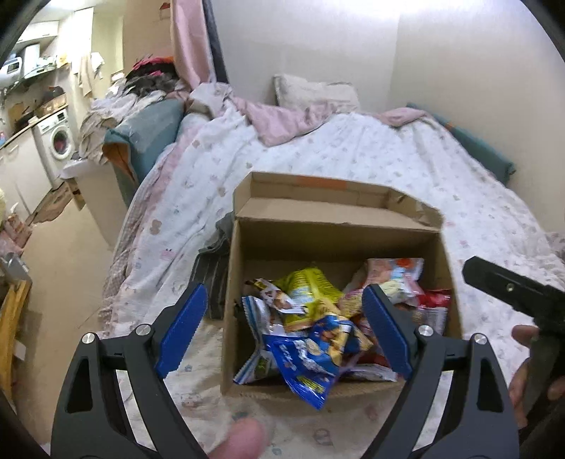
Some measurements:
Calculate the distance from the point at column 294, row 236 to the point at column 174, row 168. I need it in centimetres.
30.4
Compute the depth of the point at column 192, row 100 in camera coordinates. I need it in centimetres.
62.6
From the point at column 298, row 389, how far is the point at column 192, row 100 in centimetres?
82.7
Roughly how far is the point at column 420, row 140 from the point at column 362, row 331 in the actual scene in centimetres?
101.7
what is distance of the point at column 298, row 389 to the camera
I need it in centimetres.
14.6
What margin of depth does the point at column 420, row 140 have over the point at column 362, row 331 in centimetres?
64.4
